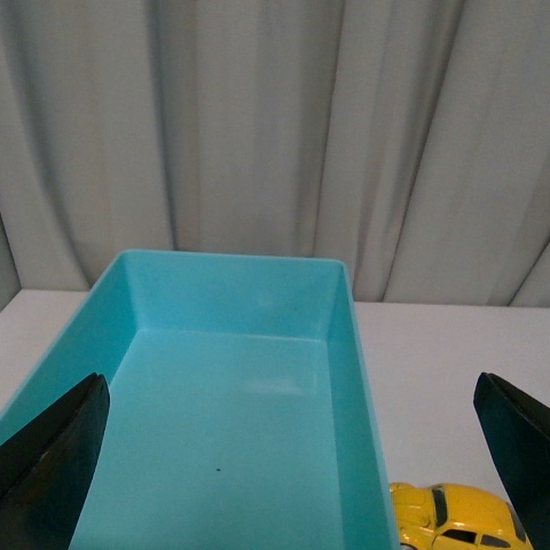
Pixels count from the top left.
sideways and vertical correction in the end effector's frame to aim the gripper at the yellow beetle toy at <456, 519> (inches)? 5.2 in right / 8.4 in down
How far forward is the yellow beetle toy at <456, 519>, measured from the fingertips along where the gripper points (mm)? 102 mm
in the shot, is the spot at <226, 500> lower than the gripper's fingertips yes
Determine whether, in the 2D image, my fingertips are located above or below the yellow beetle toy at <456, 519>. above
